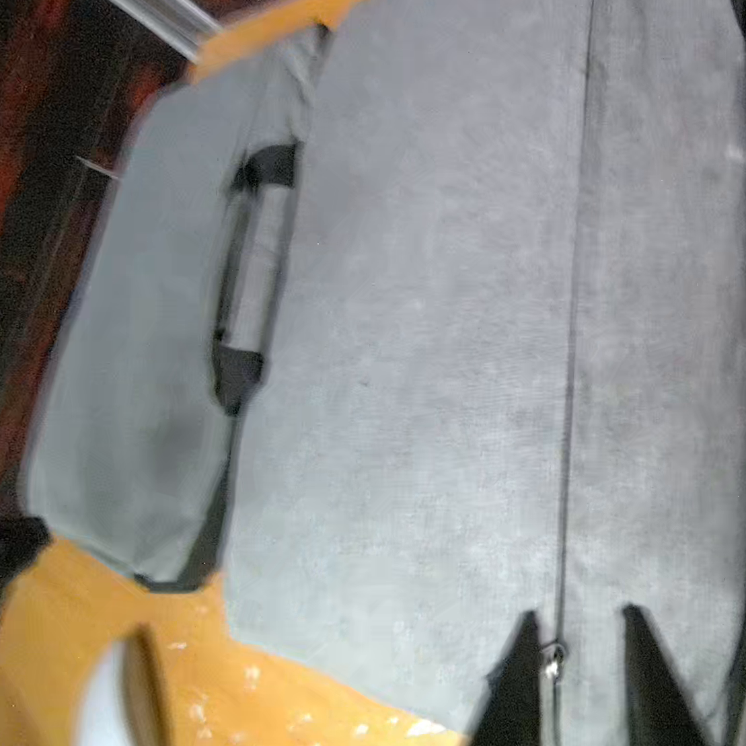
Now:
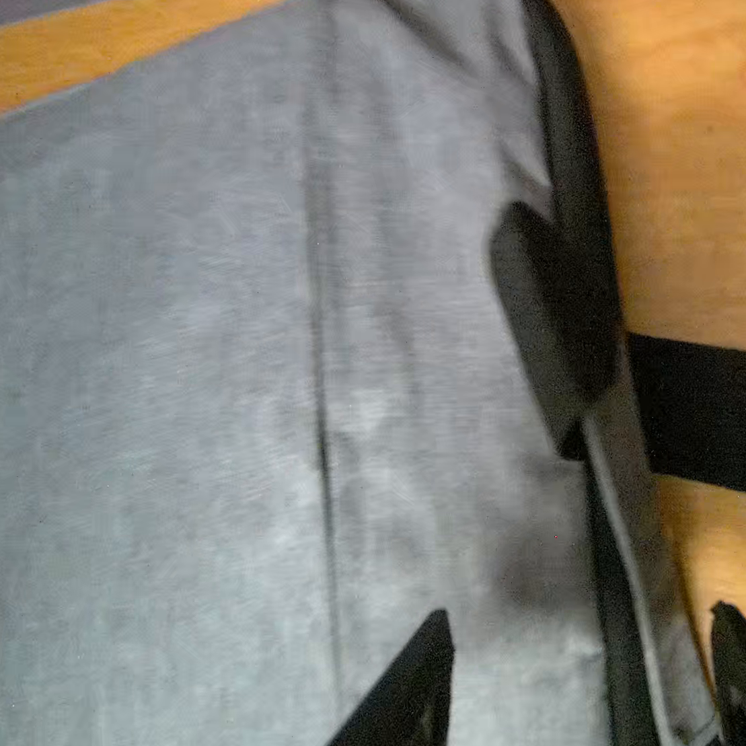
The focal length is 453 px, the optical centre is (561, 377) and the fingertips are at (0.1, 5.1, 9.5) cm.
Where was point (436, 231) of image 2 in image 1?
out of view
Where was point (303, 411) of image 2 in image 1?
[580, 47]
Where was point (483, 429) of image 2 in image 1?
[684, 53]
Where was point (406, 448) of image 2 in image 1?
[635, 67]
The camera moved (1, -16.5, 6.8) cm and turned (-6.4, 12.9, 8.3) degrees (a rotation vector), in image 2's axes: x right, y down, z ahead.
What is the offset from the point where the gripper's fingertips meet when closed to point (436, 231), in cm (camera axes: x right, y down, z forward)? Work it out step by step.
Same point in image 1: out of view, so can't triangulate
Depth by eye ≈ 11.5 cm
Right of the camera ≈ -3.2 cm
Down from the camera ≈ -3.4 cm
Offset = (right, down, depth) - fingertips = (-3.2, -3.4, 11.5) - (0.1, 5.1, 9.5) = (-3.3, -8.5, 2.0) cm
Between the fingers? no
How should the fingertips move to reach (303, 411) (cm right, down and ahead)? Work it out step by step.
Same point in image 1: (580, 47)
Lens distortion: small, but non-square pixels can throw off triangulation
Depth by eye ≈ 11.3 cm
Right of the camera = (x - centre x) * depth / focal length = (303 - 561) * 11.3 / 453 = -6.4 cm
Down from the camera = (y - centre y) * depth / focal length = (411 - 377) * 11.3 / 453 = 0.8 cm
Offset = (right, down, depth) - fingertips = (-6.4, 0.8, 11.3) - (0.1, 5.1, 9.5) = (-6.5, -4.3, 1.8) cm
Between the fingers? no
